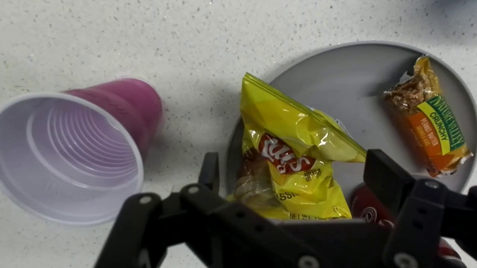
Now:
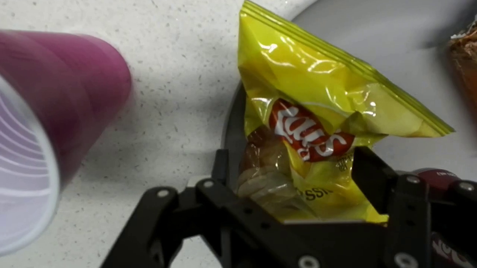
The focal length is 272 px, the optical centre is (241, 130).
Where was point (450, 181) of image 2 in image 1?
hidden
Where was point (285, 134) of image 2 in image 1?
[268, 156]
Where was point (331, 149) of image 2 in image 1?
[299, 167]
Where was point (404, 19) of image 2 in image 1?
[354, 77]
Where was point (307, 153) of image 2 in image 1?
[283, 168]
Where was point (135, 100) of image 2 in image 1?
[163, 123]
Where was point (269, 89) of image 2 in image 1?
[259, 126]
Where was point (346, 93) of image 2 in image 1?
[308, 132]
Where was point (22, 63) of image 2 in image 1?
[125, 117]
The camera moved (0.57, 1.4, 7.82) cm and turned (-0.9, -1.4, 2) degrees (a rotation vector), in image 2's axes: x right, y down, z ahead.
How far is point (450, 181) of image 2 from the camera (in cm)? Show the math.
In image 1: hidden, so can't triangulate
Depth by eye ≈ 20.8 cm
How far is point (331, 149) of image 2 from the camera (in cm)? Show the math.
In image 1: (299, 167)
Lens distortion: small
Without the rotation = (299, 167) rotated by (0.9, 1.4, -2) degrees = (307, 161)
Parallax in x = 307 − 331 = -24 px
Pixels from centre = 307 − 241 = 66 px
Depth = (focal length × move right − pixels from centre × move ahead) / parallax = (272 × 0.57 − 66 × 7.82) / (-24) = (155.04 − 516.12) / (-24) = -361.08 / (-24) = 15.0 cm
